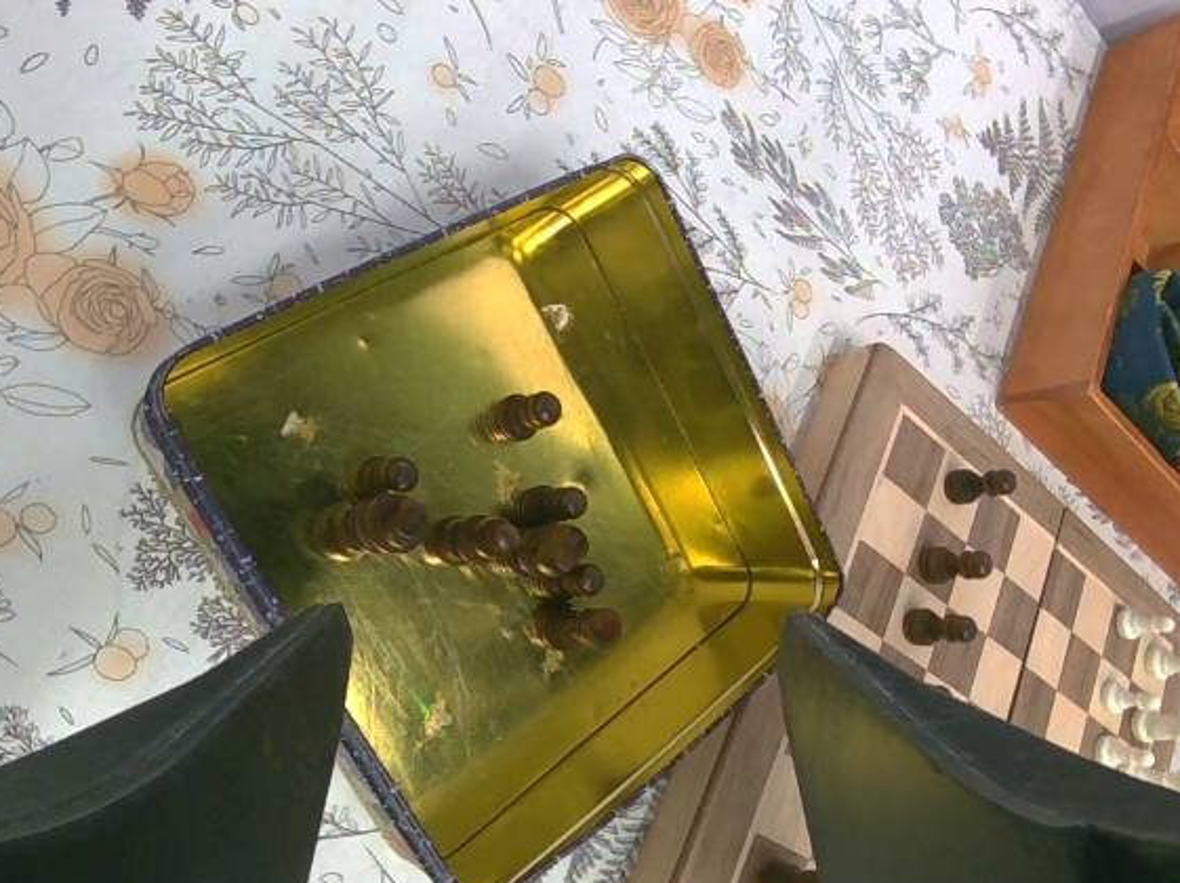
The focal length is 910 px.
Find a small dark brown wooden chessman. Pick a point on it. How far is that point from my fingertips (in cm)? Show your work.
Where the fingertips would meet: at (567, 628), depth ≈ 14.9 cm
Small dark brown wooden chessman: at (968, 484), depth ≈ 38.7 cm
Forward = object depth - fingertip depth = 38.7 - 14.9 = 23.8 cm
Right of the fingertips ≈ 16.9 cm
Down from the fingertips ≈ -3.2 cm
Total distance = √(forward² + right² + down²) = √(23.8² + 16.9² + (-3.2)²) = 29.4 cm
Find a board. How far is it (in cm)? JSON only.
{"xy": [888, 436], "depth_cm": 37.7}
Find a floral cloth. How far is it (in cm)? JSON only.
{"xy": [1162, 373], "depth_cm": 41.1}
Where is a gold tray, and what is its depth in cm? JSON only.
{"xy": [512, 736], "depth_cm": 30.0}
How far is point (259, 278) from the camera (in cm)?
27.3
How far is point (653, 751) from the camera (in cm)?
27.4
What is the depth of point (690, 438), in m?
0.325
